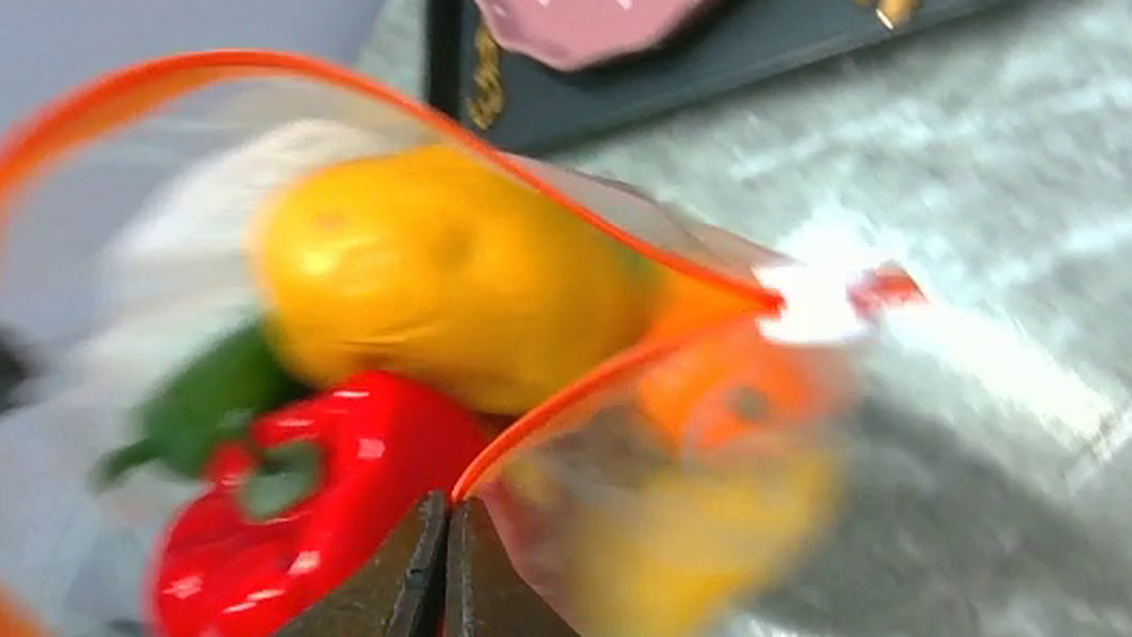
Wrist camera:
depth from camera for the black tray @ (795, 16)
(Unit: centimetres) 39.5 centimetres
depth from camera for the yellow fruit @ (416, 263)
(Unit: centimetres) 17.4 centimetres
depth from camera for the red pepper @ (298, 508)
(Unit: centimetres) 17.2 centimetres
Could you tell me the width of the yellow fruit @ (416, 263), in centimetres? 5.1 centimetres
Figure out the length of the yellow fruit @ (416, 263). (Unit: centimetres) 8.9 centimetres
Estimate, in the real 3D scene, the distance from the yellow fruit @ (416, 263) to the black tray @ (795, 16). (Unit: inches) 12.4 inches
